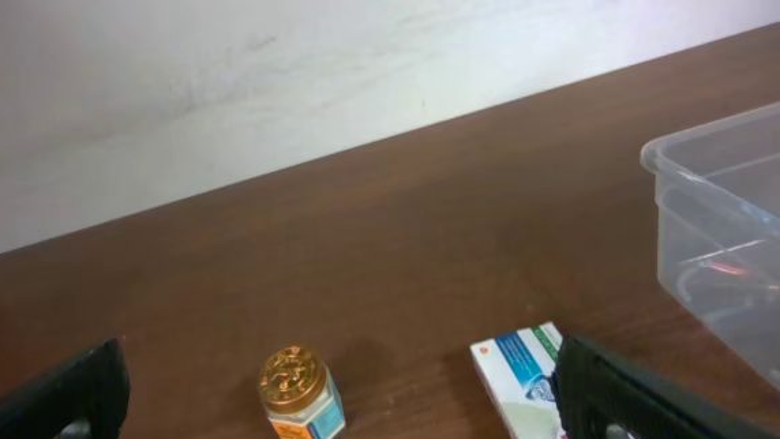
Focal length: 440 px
The horizontal offset in the image from the tool tip to the small gold-lidded jar at pixel x=299, y=394 is 2.4 centimetres left.
The forward offset of the container at pixel x=715, y=161 from the gripper's fingertips along the gripper's pointing direction is 18.3 centimetres.
In the tool frame, the up-or-down offset from the tool line to the small gold-lidded jar at pixel x=299, y=394 is 12.4 centimetres down.
The side-to-side move that centers the gripper on the container at pixel x=715, y=161 is 22.8 centimetres right.
Relative to the camera, the small gold-lidded jar at pixel x=299, y=394 sits at a depth of 23.6 centimetres.
